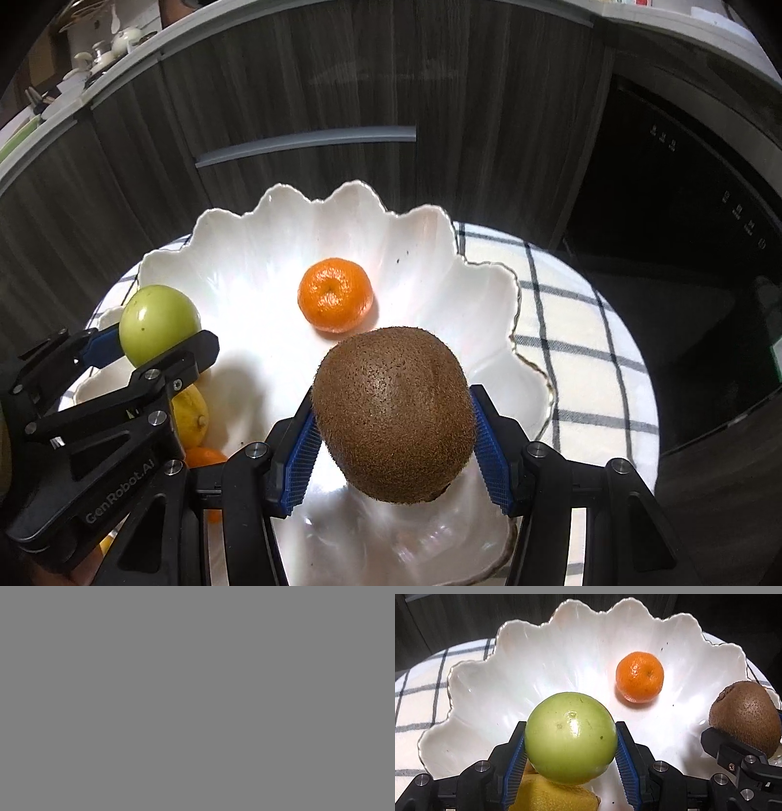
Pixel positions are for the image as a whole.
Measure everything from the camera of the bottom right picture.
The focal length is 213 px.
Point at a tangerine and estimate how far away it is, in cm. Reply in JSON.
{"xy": [640, 677], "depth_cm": 17.6}
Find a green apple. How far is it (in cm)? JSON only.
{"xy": [570, 743], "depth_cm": 8.4}
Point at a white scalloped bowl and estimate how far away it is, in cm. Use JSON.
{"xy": [539, 659], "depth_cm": 19.7}
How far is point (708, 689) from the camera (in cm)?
18.4
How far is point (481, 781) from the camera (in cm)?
6.4
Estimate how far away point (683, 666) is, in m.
0.202
